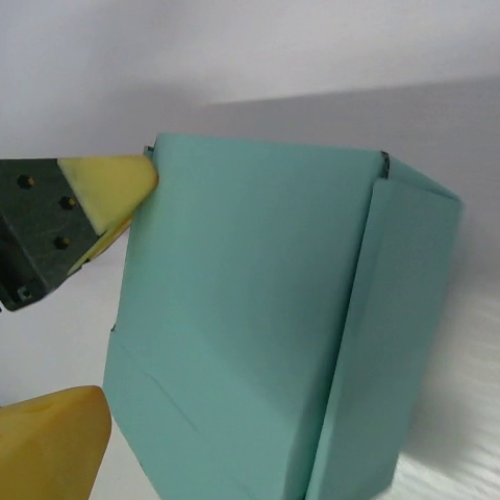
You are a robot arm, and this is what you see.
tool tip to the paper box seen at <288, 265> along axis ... 1.0 inches
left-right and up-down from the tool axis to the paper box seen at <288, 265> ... left by 0.2 inches, up by 0.9 inches
